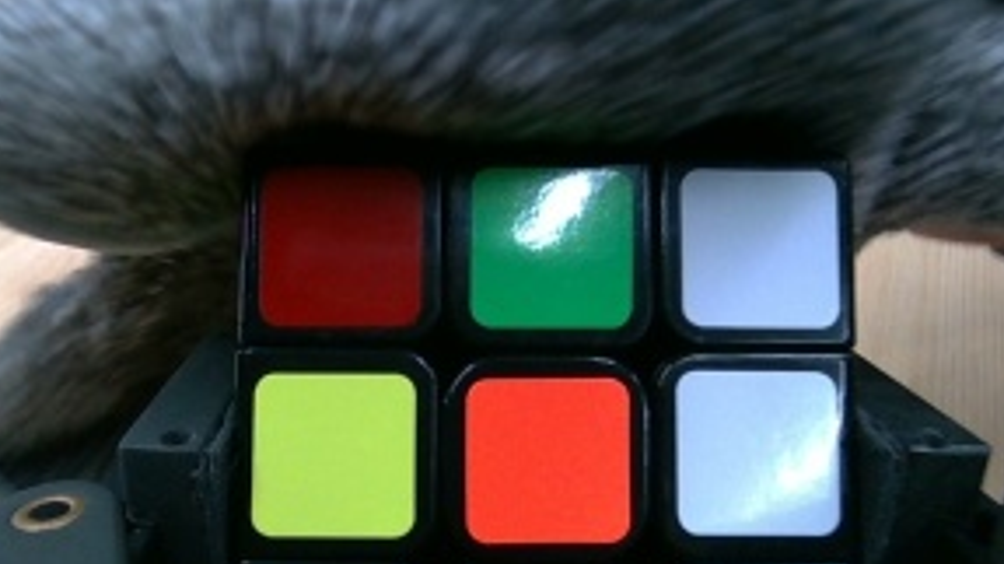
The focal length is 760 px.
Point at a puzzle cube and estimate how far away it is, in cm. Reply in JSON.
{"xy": [550, 460], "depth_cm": 7.8}
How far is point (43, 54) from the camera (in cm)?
8.9
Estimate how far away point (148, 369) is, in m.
0.12
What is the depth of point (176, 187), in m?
0.09
